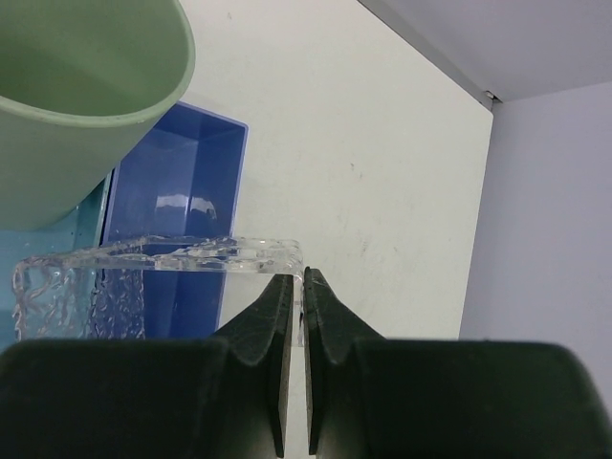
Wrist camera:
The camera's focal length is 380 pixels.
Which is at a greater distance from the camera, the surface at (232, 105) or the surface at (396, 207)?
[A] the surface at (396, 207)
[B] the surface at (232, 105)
[A]

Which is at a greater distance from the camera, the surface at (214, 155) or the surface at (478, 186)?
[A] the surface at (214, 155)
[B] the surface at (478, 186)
[B]

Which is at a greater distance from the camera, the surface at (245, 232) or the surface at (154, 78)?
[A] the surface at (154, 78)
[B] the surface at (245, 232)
[B]

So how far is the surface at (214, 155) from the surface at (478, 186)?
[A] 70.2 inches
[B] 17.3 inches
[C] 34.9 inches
[B]

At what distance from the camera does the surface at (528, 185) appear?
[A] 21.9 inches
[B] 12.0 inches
[A]

